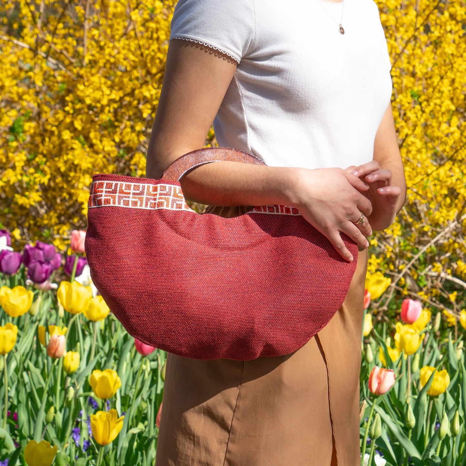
estimated depth of the wooden bag handle near (x=207, y=158) (mm) = 1219
d(the red handbag near (x=209, y=268), the wooden bag handle near (x=207, y=158)) (mm) = 174
depth of the red handbag (mm) = 1154
point (x=169, y=256) distance to camera (mm) = 1140
distance camera to point (x=235, y=369) (mm) = 1215
point (x=325, y=5) observed depth (mm) = 1296
point (x=232, y=308) depth (from camera) (mm) = 1151
